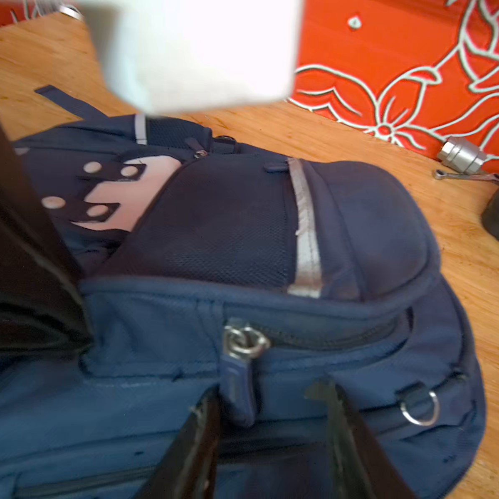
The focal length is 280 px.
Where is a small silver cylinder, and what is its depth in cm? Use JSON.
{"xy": [462, 156], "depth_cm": 45.8}
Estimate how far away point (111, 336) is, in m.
0.099
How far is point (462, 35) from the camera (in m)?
0.410
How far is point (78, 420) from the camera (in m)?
0.101
